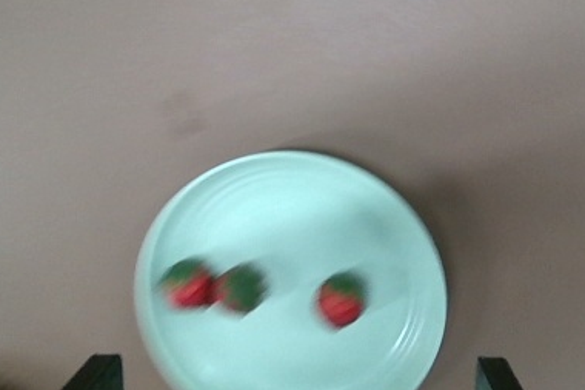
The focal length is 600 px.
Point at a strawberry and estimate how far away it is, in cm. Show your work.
Pixel: (342, 292)
Edge pixels: (324, 317), (362, 279)
Size in pixels = √((362 − 324)² + (317 − 279)²) = 54 px
Actual size ≈ 3.5 cm
Distance from the camera = focal length × actual size ÷ size in pixels = 600 × 3.5 ÷ 54 = 38.9 cm
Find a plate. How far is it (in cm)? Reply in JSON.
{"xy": [280, 376], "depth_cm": 40.7}
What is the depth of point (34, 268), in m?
0.420
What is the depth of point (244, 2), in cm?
37.4
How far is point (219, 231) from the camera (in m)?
0.396
